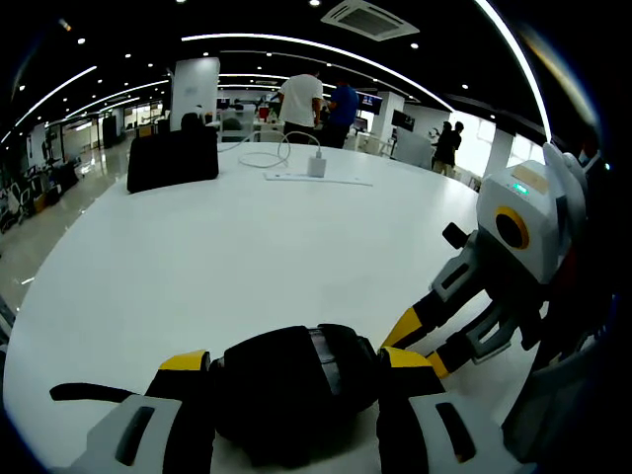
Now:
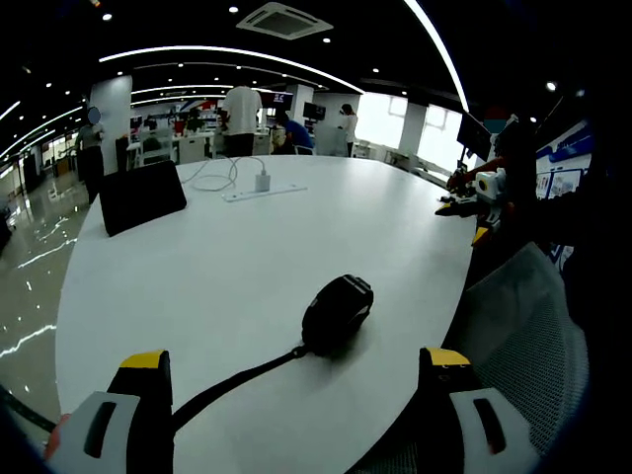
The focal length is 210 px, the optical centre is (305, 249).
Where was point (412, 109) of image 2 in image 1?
[499, 136]
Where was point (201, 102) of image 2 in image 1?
hidden
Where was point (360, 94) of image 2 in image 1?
[450, 112]
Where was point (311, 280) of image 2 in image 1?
[314, 302]
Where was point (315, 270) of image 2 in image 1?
[330, 286]
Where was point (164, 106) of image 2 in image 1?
[254, 93]
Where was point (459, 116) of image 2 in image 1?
[542, 150]
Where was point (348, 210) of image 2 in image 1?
[414, 219]
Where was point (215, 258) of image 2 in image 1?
[208, 235]
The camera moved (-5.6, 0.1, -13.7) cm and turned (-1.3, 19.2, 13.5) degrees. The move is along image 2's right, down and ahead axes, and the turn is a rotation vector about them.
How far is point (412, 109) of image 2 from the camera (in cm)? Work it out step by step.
In image 1: (499, 136)
Lens distortion: too large to triangulate
Estimated depth ≈ 405.2 cm
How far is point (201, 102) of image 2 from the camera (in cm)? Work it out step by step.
In image 1: hidden, so can't triangulate
Estimated depth ≈ 463.9 cm
